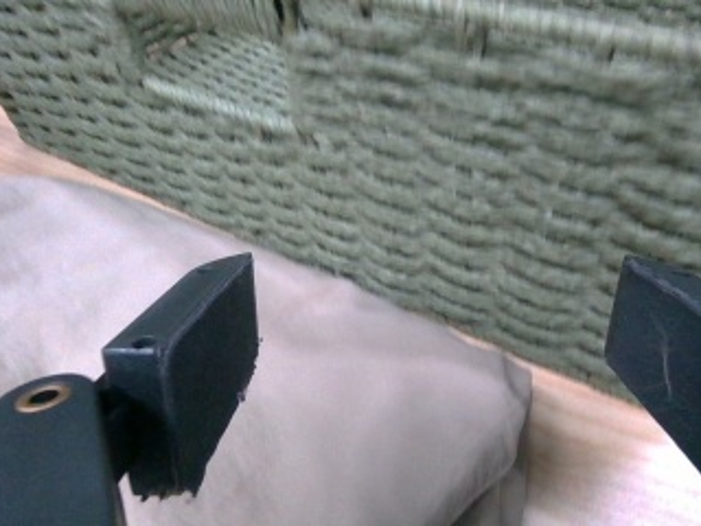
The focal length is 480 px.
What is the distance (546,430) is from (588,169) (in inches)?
3.65

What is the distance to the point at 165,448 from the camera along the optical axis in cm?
6.8

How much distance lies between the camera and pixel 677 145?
98 millimetres

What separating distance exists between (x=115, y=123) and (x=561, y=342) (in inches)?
8.52

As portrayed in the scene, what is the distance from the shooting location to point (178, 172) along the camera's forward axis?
225 mm

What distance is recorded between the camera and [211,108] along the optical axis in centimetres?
18.3

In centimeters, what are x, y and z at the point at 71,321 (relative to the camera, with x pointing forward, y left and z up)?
(19.0, 10.7, -2.2)

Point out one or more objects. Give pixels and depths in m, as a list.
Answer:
- garment (360, 404): 0.148 m
- basket (535, 165): 0.120 m

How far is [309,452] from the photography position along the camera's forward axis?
0.145 m

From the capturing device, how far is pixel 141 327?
2.77 inches

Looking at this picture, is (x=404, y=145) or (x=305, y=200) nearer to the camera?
(x=404, y=145)

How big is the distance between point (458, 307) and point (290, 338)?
6.3cm

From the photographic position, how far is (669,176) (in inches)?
4.06

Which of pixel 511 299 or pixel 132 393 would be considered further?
pixel 511 299

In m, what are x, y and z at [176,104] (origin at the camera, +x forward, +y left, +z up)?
(0.193, 0.069, 0.063)

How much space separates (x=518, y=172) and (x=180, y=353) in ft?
0.315

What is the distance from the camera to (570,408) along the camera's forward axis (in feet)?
0.532

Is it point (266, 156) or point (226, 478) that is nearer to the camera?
point (226, 478)
